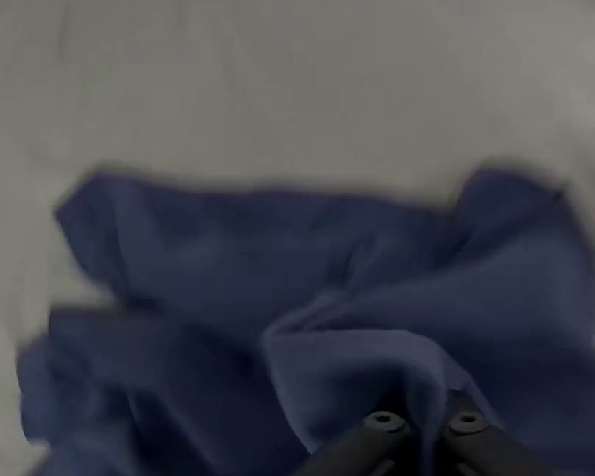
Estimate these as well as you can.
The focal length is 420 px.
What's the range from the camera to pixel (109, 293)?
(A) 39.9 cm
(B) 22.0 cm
B
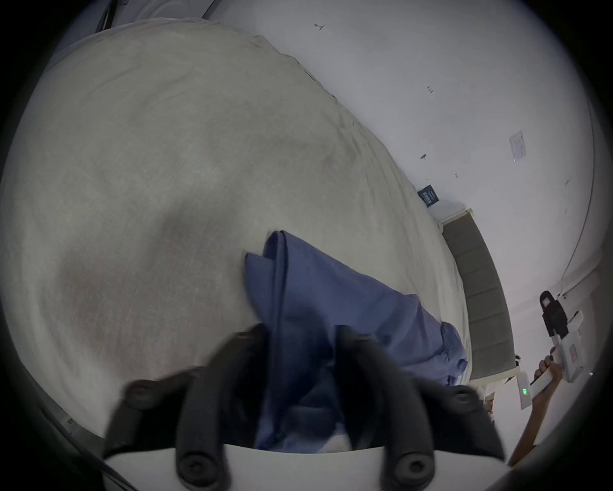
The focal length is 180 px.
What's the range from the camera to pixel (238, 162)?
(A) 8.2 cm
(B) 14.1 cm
B
